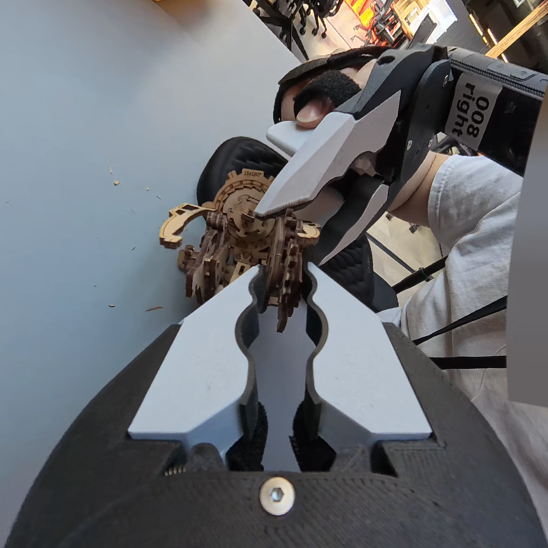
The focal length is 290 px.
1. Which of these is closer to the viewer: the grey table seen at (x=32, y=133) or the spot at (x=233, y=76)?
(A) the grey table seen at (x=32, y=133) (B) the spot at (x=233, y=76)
(A)
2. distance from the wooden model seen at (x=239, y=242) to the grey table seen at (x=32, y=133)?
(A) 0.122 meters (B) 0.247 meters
(A)
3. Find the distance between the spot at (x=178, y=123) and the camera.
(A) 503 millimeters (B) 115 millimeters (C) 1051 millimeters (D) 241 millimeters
(D)
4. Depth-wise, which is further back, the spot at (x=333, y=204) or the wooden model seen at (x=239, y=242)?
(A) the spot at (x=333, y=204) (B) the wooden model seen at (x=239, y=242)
(A)
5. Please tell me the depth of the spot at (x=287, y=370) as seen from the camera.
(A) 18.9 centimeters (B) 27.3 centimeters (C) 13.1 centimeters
(A)
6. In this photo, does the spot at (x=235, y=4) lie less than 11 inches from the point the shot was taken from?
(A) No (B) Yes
(A)
